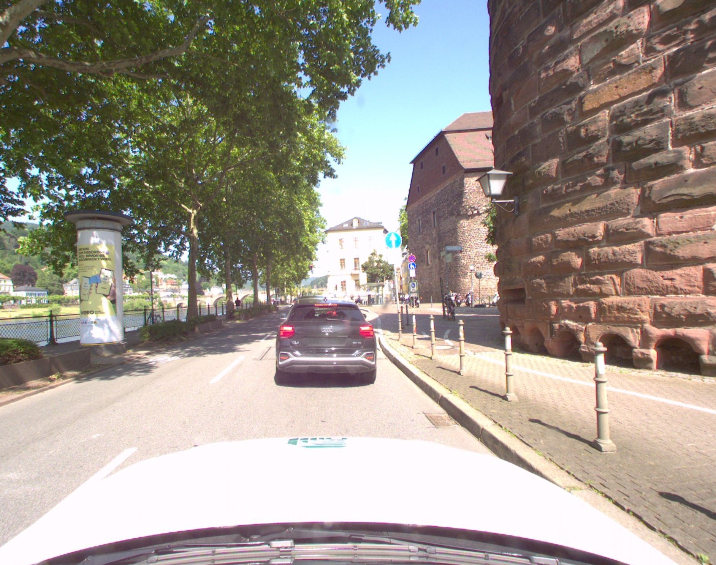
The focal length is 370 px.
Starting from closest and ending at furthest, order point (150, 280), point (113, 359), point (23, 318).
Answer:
point (113, 359) < point (23, 318) < point (150, 280)

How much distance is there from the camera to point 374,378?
6211 mm

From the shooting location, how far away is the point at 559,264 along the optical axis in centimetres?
718

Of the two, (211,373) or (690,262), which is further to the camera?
(211,373)

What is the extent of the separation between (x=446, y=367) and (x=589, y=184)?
3.82 m

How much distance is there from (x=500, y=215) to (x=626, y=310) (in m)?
3.60

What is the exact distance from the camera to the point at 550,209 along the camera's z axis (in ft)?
24.2

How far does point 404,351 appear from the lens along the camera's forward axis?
8768mm

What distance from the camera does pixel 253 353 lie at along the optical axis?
380 inches

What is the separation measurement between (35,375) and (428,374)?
7814mm

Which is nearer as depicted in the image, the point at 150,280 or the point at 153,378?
the point at 153,378

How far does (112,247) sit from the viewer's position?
10.5 m

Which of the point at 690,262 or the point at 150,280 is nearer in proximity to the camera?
the point at 690,262

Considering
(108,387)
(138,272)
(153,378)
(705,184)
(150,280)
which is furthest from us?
(138,272)

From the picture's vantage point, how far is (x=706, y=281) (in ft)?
18.8

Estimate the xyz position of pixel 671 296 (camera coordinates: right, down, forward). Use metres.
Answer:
(4.46, 0.22, 5.97)

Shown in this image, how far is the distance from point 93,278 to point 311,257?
3398cm

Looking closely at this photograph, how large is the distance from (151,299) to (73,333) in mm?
6443

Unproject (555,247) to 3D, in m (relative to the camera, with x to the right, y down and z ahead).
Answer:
(3.53, -0.61, 7.33)

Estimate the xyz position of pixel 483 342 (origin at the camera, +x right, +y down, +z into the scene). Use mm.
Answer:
(3034, 1507, 9627)

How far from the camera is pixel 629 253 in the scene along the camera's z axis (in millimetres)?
6275

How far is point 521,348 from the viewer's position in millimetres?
8437

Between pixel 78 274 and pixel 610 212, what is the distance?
12938 millimetres
